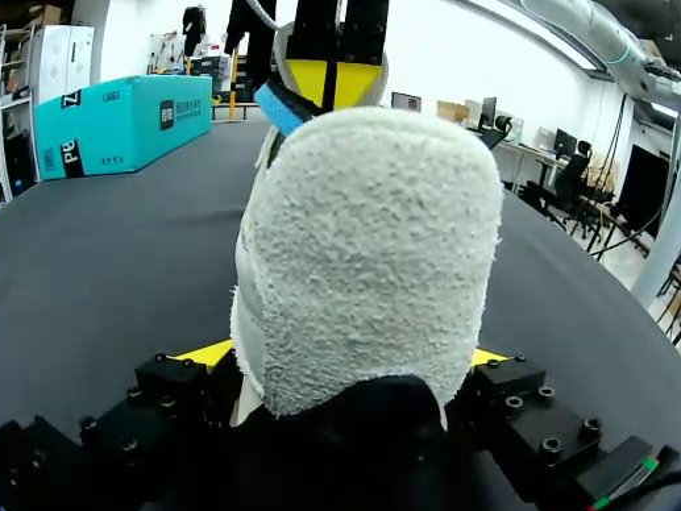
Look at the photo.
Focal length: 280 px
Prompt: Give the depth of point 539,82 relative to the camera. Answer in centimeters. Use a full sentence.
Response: The camera is separated from point 539,82 by 269.0 cm.

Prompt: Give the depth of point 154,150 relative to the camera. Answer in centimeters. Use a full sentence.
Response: The camera is separated from point 154,150 by 38.6 cm.

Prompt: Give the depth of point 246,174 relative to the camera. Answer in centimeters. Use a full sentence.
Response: The camera is separated from point 246,174 by 36.2 cm.

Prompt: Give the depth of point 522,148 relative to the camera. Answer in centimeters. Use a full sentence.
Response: The camera is separated from point 522,148 by 282.9 cm.

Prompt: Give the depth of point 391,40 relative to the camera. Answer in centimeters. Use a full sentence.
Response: The camera is separated from point 391,40 by 239.8 cm.

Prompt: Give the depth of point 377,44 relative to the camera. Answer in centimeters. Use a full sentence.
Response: The camera is separated from point 377,44 by 10.1 cm.

